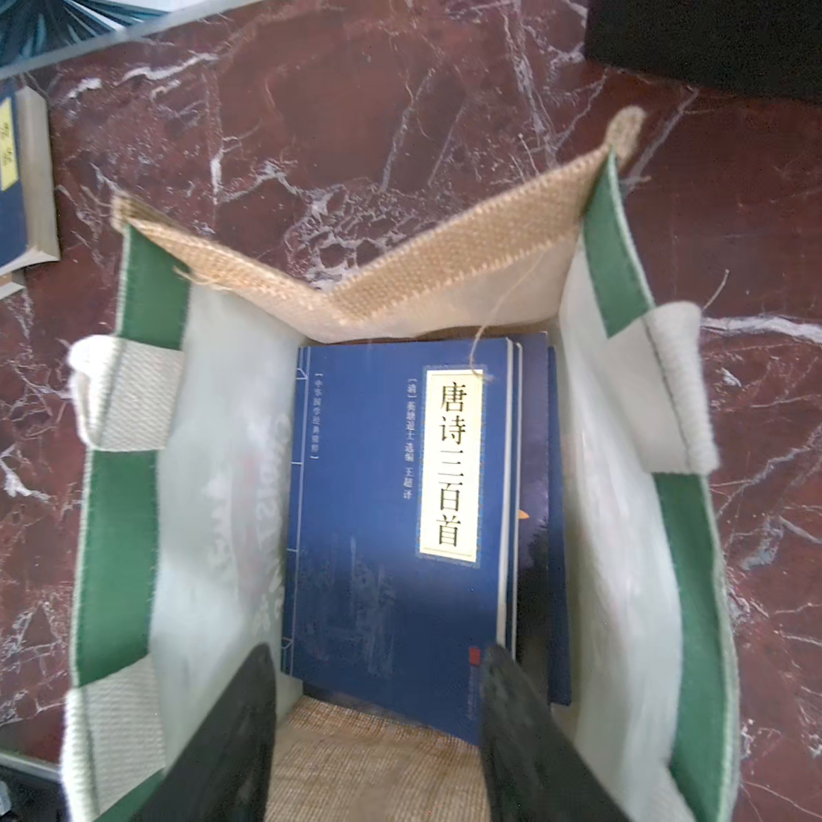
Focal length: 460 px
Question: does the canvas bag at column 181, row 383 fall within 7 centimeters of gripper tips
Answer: no

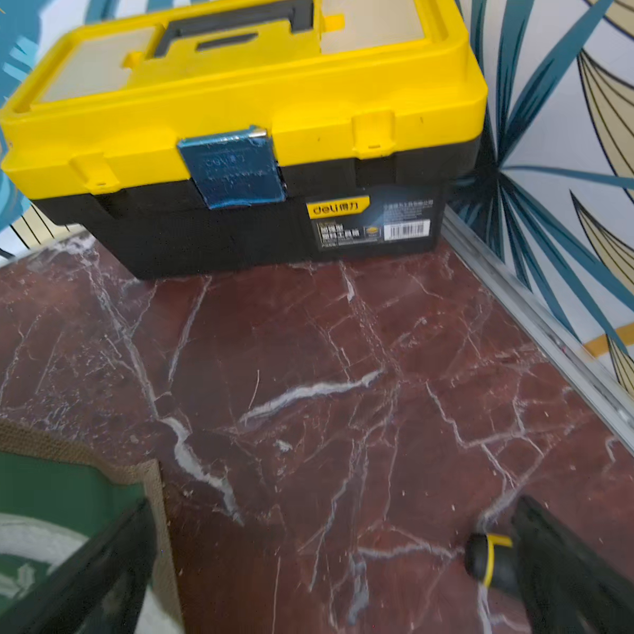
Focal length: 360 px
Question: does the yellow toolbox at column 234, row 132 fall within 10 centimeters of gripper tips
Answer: no

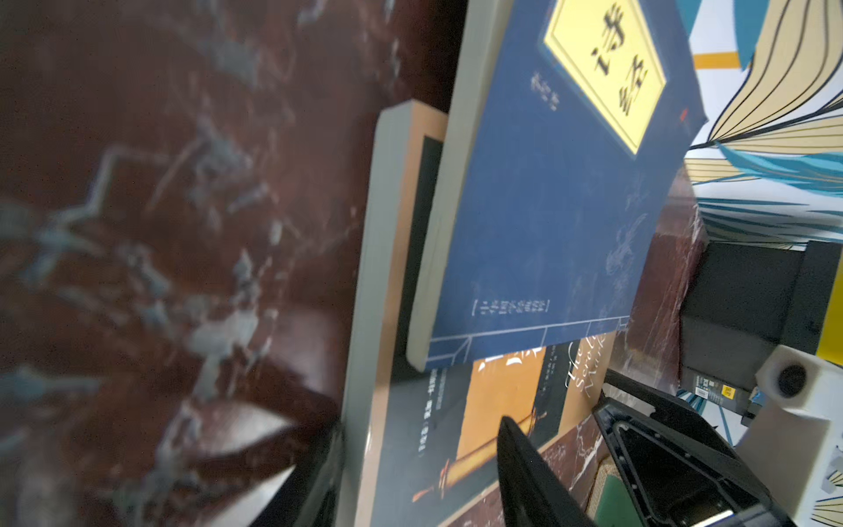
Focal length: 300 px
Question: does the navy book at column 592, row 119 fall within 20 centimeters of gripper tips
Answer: yes

